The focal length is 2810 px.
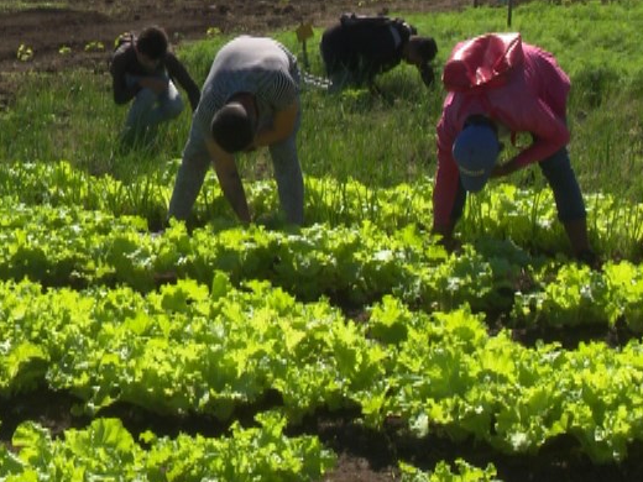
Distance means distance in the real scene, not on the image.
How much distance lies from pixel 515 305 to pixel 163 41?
19.3ft

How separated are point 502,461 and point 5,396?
2247 mm

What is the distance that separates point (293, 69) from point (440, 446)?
4240 mm

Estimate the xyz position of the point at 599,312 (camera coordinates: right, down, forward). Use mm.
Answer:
(1279, 328, 12981)

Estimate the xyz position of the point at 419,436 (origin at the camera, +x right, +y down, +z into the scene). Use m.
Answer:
(0.37, 0.73, 10.53)

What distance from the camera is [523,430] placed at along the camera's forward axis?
10.2 meters

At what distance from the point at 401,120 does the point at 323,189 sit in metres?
5.76

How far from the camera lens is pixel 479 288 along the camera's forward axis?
13317 millimetres

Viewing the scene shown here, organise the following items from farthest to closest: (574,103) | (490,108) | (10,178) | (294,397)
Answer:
1. (574,103)
2. (10,178)
3. (490,108)
4. (294,397)

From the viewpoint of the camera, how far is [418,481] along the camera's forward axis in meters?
9.38

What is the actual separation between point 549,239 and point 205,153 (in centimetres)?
191

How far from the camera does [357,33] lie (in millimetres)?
24359

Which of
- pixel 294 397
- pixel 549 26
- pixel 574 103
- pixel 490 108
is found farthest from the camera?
pixel 549 26

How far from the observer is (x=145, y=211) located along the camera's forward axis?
1667 centimetres

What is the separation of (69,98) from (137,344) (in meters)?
12.5

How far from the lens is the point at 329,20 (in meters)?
36.2

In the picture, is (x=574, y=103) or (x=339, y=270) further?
(x=574, y=103)

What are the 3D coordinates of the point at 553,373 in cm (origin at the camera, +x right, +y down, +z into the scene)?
(87, 50, 1056)

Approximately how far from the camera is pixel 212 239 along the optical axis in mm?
14213

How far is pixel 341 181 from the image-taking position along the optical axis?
54.8 feet

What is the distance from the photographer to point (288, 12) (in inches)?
1534

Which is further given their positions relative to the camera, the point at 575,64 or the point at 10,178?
the point at 575,64

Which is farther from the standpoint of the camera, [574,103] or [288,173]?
[574,103]
